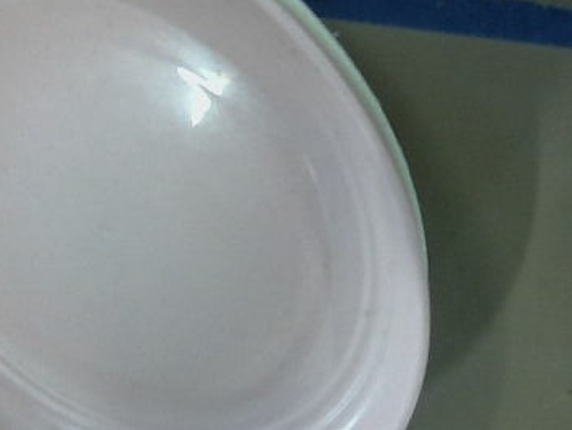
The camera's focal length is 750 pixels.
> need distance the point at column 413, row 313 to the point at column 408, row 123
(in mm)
49
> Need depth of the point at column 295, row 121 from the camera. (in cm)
19.1
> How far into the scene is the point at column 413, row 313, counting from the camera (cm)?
18.9
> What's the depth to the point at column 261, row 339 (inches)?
9.3
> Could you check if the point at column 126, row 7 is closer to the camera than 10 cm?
no
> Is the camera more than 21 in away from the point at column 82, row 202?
no
